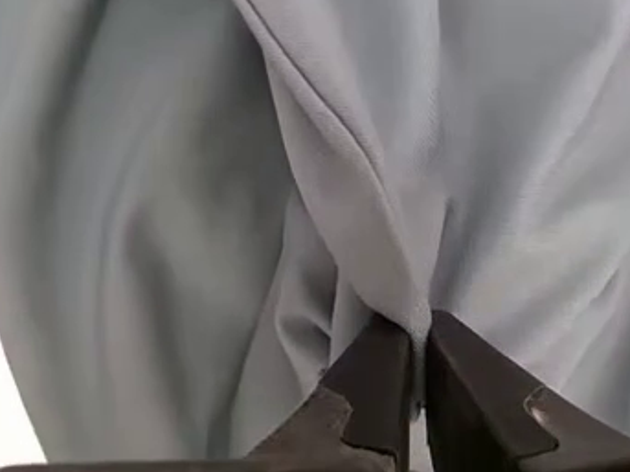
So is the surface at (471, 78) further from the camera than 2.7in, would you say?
Yes.

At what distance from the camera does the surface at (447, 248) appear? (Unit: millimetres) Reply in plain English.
The surface at (447, 248) has a depth from the camera of 138mm.

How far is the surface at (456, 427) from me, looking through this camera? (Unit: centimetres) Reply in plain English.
The camera sees the surface at (456, 427) at a depth of 7.6cm.

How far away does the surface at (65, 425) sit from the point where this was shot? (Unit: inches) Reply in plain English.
From where the picture was taken, the surface at (65, 425) is about 6.8in away.

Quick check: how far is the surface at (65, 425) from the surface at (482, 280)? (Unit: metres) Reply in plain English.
The actual distance between the surface at (65, 425) and the surface at (482, 280) is close to 0.124m.

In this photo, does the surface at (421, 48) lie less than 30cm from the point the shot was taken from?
Yes.

